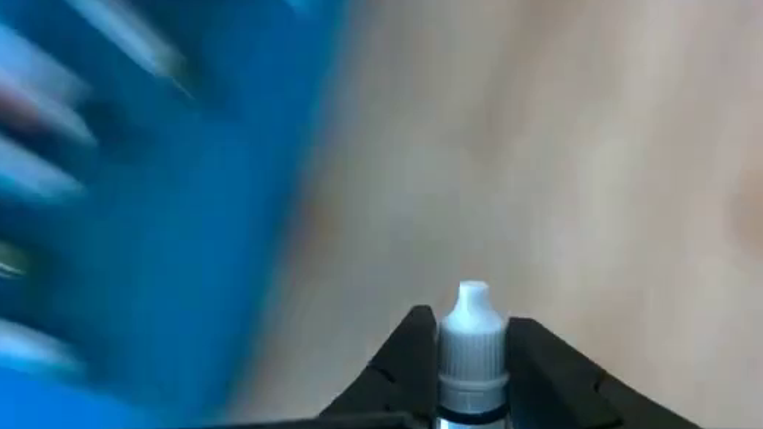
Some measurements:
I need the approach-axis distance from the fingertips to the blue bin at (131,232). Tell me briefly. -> Looks like 76 millimetres.
